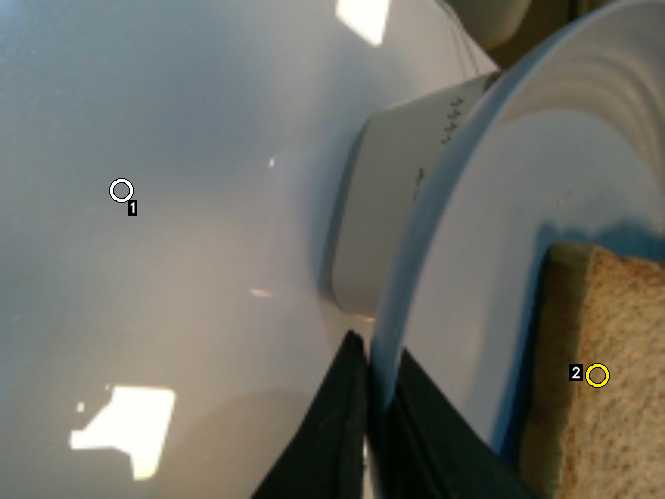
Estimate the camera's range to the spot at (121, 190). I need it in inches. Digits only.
13.1

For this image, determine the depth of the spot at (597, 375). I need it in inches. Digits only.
5.2

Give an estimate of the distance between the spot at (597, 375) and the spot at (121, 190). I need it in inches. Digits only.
13.3

